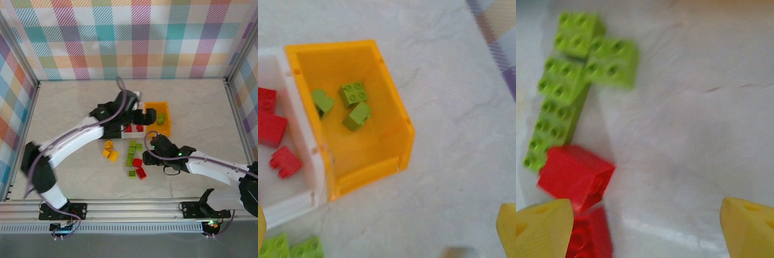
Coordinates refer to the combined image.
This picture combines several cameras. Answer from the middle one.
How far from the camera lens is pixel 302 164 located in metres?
0.265

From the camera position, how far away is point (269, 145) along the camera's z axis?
0.910ft

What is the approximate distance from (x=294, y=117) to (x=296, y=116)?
0.012 meters

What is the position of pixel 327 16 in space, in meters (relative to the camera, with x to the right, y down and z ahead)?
(-0.101, -0.190, 0.387)

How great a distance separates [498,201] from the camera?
430mm

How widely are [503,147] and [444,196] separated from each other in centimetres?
19.1

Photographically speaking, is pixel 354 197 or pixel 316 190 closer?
pixel 316 190

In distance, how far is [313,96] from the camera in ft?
0.970

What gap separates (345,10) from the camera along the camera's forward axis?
16.10 inches

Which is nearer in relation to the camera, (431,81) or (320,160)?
(320,160)

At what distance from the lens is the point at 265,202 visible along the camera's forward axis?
26.4 centimetres

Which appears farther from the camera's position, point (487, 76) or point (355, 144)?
point (487, 76)

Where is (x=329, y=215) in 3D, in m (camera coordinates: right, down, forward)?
(-0.074, 0.111, 0.293)

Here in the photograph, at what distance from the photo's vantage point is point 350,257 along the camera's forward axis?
0.289 m

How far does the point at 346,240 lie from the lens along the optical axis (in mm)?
293

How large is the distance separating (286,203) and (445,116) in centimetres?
30.8

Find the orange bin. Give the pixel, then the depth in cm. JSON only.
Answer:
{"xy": [393, 107], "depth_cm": 30.2}

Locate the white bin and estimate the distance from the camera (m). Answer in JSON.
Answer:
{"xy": [305, 143], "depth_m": 0.235}

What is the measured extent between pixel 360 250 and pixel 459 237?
166mm
